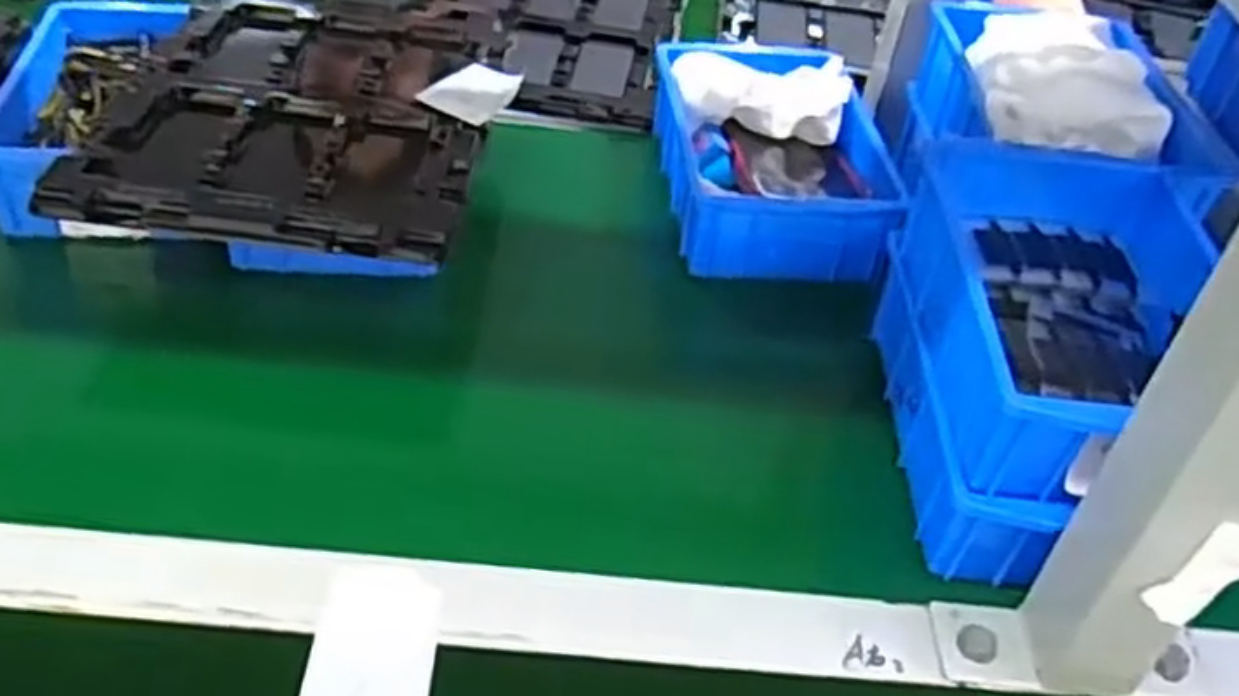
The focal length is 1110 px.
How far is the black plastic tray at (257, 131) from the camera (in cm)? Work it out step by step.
Edge pixels: (63, 145), (468, 196)
Actual span ≈ 24.8 cm
Span in pixels = √((468 - 63)² + (196 - 145)²) = 408 px
Distance from the camera = focal length × actual span / span in pixels = 1110 × 24.8 / 408 = 67.5 cm
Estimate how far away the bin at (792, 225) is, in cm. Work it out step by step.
Edge pixels: (659, 165), (894, 165)
Actual span ≈ 15.9 cm
Span in pixels = 894 - 659 = 235 px
Distance from the camera = focal length × actual span / span in pixels = 1110 × 15.9 / 235 = 75.1 cm
